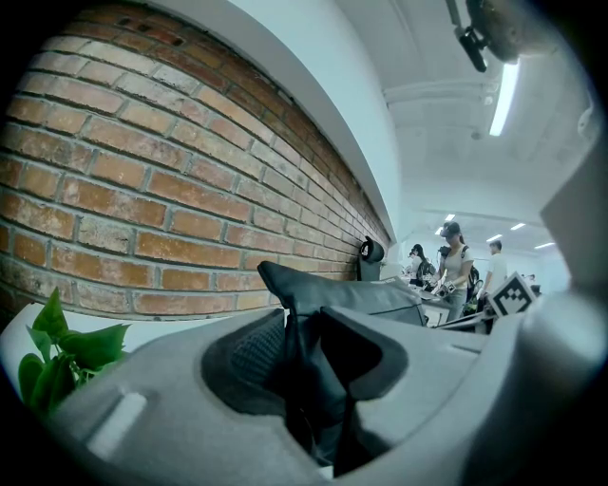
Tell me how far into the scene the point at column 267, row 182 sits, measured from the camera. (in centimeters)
37.6 cm, roughly.
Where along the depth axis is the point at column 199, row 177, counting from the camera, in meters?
Depth: 0.244 m.
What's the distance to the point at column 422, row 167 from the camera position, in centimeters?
About 213.8 cm from the camera.
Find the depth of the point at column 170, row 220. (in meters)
0.215 m or so.
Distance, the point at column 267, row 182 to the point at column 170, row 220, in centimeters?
They're about 25.4 cm apart.
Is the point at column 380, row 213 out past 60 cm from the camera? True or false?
True
